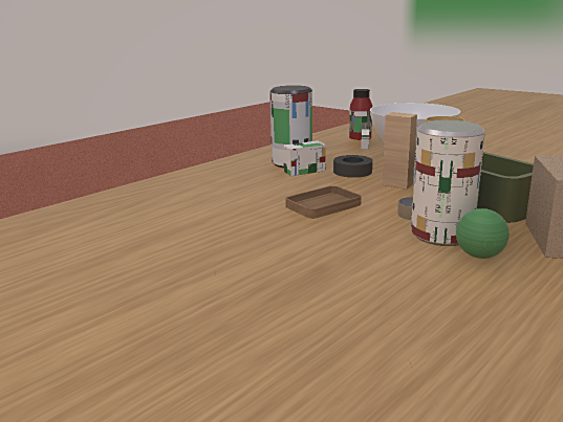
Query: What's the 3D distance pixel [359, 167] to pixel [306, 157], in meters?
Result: approximately 0.080 m
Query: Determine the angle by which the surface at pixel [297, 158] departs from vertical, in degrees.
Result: approximately 0 degrees
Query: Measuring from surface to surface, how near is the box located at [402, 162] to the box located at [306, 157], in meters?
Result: approximately 0.103 m
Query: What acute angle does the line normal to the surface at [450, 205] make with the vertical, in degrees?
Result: approximately 90 degrees
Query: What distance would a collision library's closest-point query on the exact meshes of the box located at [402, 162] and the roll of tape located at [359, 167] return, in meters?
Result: approximately 0.039 m
